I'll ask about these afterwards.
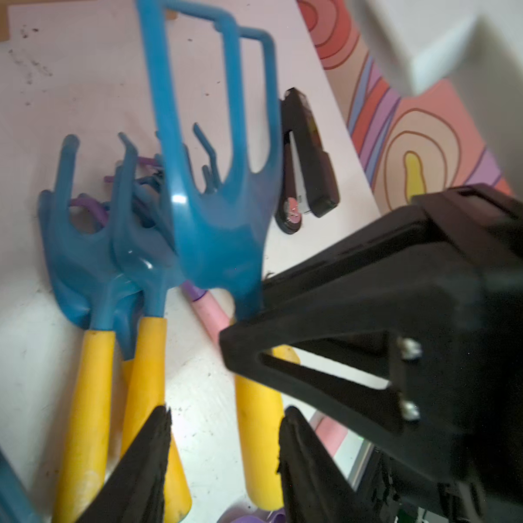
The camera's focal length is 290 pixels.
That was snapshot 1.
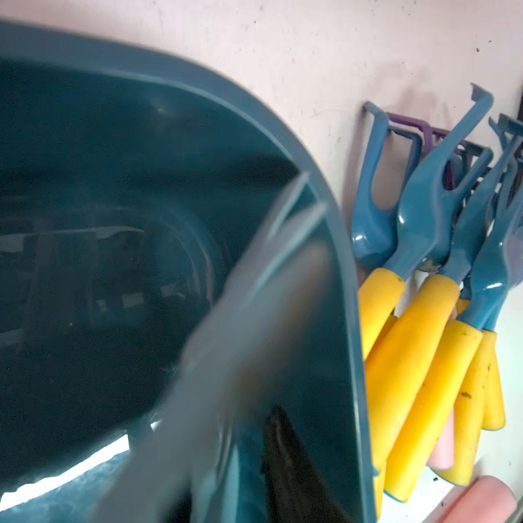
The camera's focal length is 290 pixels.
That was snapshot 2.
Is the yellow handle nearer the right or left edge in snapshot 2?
Right
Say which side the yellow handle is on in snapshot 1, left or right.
Left
